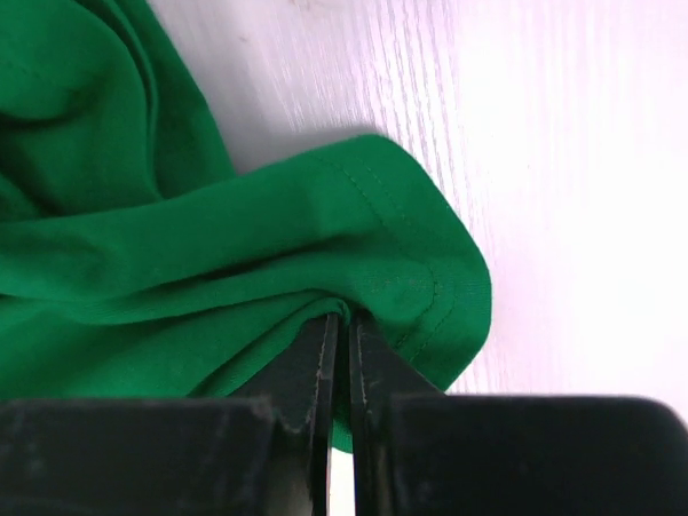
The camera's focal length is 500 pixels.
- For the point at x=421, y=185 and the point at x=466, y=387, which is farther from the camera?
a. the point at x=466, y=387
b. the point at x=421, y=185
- a
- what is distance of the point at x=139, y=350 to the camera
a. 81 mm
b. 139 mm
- b
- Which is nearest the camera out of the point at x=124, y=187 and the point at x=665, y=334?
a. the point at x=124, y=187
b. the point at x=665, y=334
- a
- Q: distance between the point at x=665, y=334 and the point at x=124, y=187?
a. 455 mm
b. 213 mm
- b
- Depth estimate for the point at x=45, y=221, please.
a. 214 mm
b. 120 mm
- b
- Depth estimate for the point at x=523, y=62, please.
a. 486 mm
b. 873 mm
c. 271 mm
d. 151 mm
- d
